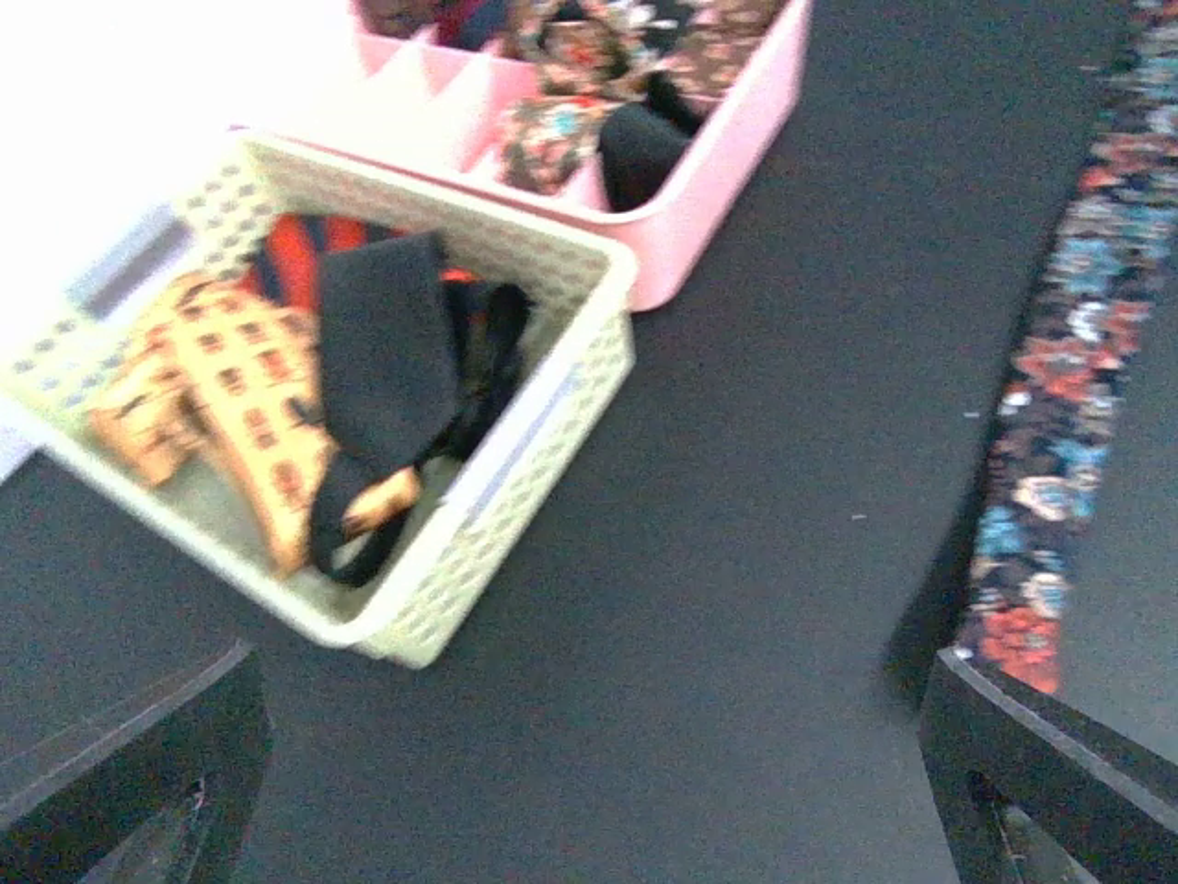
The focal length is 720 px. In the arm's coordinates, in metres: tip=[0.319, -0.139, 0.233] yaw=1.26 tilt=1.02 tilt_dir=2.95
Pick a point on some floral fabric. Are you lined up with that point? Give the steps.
Floral fabric: at (1101, 280)
Going straight down, the gripper lands at: (705, 832)
Offset right in the picture ≈ 0.224 m
Offset up in the picture ≈ 0.252 m
Picture right, in the arm's axes = (cos(yaw), sin(yaw)) = (cos(1.26), sin(1.26)) = (0.306, 0.952)
Picture up, in the arm's axes = (-sin(yaw), cos(yaw)) = (-0.952, 0.306)
Move = offset right · picture right + offset up · picture up = 0.224 · (0.306, 0.952) + 0.252 · (-0.952, 0.306) = (-0.171, 0.290) m
New position = tip + move = (0.319, -0.139) + (-0.171, 0.290) = (0.148, 0.151) m
Length of the move = √((-0.171)² + 0.290²) = 0.337 m
Lined up (within 0.02 m)? 0.337 ≥ 0.02, so no
